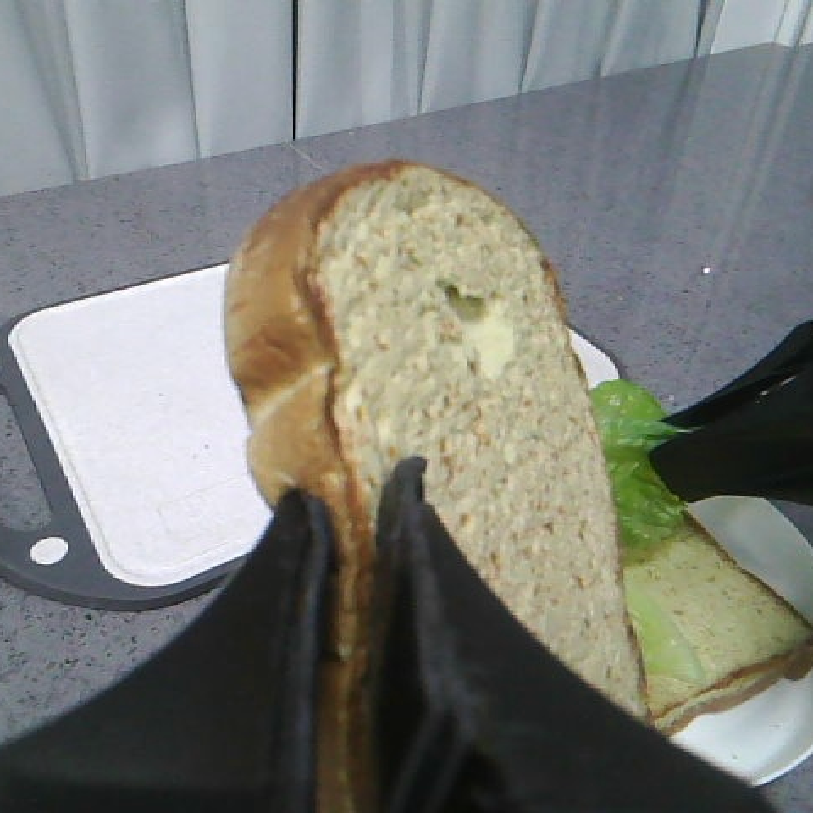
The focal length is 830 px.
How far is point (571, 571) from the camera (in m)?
0.174
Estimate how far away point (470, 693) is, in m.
0.070
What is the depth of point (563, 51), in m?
0.870
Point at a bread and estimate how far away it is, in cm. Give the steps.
Pixel: (747, 636)
Edges: (674, 538), (746, 699)
Apparent size = √((746 − 674)² + (699 − 538)²) = 176 px
Real size ≈ 6.7 cm
Depth = focal length × real size ÷ apparent size = 830 × 6.7 ÷ 176 = 31.6 cm
